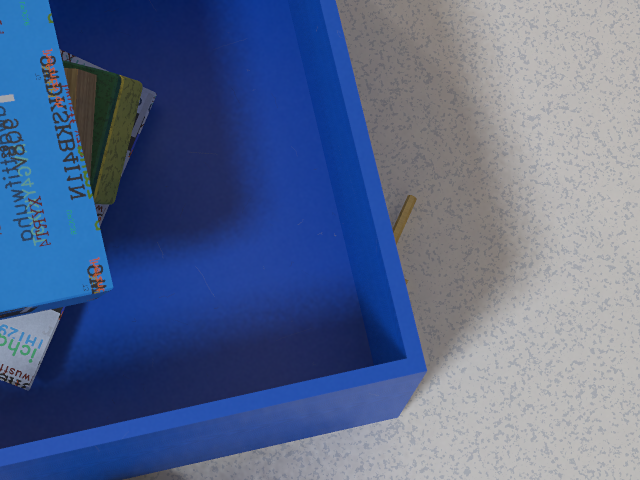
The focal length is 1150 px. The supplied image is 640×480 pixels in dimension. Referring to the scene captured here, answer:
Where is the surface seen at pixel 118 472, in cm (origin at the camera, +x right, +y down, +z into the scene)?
(-9.5, 11.0, 54.3)

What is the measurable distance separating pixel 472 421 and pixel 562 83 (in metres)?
0.196

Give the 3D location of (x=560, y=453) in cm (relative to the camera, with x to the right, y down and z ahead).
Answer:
(12.3, 11.0, 58.8)

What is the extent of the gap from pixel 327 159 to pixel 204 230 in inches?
3.00

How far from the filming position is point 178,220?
2.024 ft

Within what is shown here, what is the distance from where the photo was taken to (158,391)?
594 millimetres

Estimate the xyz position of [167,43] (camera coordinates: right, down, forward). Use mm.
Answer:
(-86, -110, 643)

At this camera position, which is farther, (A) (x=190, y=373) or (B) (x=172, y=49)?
(B) (x=172, y=49)

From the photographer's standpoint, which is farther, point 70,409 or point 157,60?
point 157,60

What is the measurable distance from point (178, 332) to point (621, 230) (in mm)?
243

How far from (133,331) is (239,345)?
0.185ft

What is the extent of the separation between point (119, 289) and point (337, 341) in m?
0.119

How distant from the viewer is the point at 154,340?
600mm

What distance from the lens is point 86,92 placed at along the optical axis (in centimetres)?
51.1

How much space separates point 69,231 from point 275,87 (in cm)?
20.6

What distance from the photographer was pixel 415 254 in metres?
0.615

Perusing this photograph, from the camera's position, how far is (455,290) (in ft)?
2.001

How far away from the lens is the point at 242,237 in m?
0.614

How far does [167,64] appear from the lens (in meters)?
0.640

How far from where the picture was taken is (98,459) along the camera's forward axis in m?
0.470
